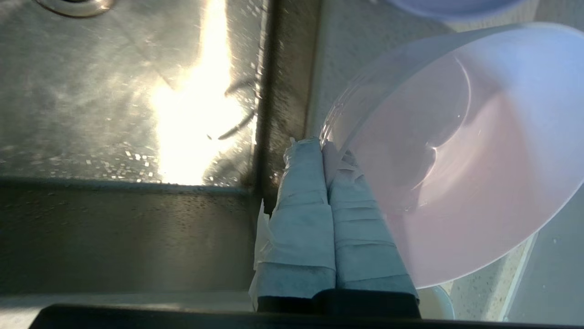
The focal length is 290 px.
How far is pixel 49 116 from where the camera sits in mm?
391

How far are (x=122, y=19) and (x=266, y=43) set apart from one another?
0.188 meters

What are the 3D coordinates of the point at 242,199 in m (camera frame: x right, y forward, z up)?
(-0.076, 0.439, -0.050)

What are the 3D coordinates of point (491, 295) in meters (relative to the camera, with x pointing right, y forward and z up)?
(0.167, 0.248, -0.110)

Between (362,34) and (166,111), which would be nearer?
(362,34)

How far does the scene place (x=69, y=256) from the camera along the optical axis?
11.39 inches

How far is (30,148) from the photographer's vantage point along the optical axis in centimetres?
39.4

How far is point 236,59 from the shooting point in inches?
16.10

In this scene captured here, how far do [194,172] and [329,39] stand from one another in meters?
0.306

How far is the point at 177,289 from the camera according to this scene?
26.4cm

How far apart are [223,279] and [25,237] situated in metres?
0.219

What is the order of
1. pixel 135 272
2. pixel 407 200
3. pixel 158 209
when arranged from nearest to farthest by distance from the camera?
1. pixel 407 200
2. pixel 135 272
3. pixel 158 209

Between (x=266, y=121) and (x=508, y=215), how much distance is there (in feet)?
1.022

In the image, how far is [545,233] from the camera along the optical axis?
0.724ft

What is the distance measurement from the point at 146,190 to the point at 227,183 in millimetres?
115

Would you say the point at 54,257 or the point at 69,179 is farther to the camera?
the point at 69,179

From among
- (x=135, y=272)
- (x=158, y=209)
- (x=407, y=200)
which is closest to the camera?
(x=407, y=200)

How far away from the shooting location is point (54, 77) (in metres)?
0.383

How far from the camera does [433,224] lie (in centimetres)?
19.1

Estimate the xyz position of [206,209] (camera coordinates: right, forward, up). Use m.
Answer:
(-0.120, 0.403, -0.059)

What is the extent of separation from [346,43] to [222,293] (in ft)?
0.760

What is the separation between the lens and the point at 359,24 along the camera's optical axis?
0.206m

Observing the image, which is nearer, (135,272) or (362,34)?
(362,34)
